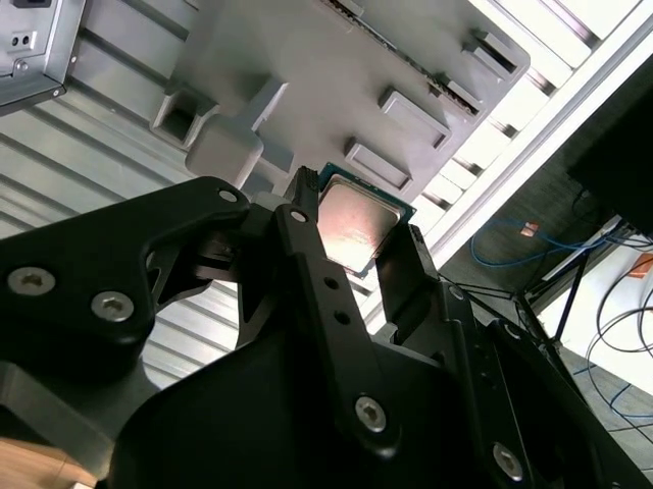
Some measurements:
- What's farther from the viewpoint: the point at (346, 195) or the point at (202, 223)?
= point at (346, 195)
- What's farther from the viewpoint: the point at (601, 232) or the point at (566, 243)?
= point at (566, 243)
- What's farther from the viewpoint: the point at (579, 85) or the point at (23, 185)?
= point at (23, 185)
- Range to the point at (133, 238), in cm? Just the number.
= 7.9
